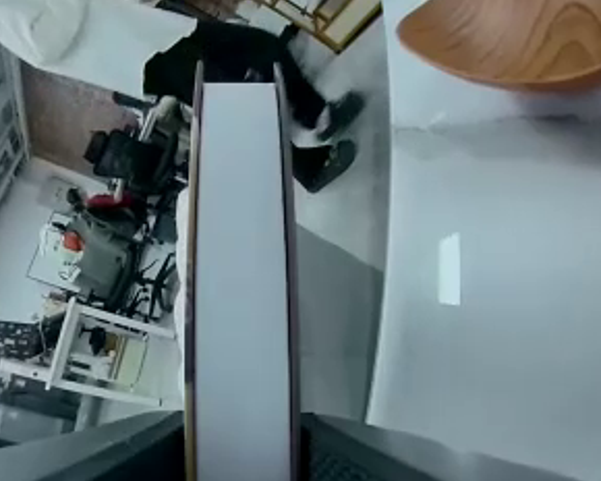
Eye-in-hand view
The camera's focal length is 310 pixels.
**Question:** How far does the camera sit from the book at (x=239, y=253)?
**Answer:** It's roughly 8.9 centimeters from the lens.

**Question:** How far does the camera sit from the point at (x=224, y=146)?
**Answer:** It's roughly 9.7 centimeters from the lens.

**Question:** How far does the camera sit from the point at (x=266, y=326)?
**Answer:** It's roughly 8.6 centimeters from the lens.

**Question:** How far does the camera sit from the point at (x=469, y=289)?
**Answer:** It's roughly 22.5 centimeters from the lens.

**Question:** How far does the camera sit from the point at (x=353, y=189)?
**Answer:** It's roughly 114.8 centimeters from the lens.

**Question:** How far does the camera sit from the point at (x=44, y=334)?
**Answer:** It's roughly 154.1 centimeters from the lens.

